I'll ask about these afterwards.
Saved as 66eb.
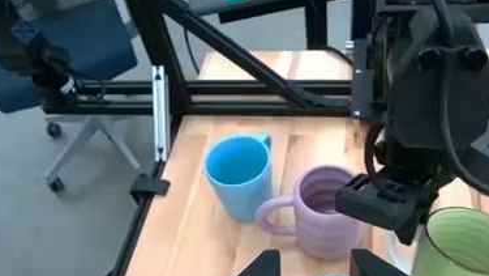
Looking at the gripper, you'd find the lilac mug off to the right in this shot.
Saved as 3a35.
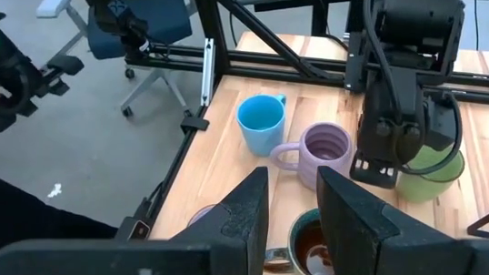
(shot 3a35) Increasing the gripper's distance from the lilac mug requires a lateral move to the left.
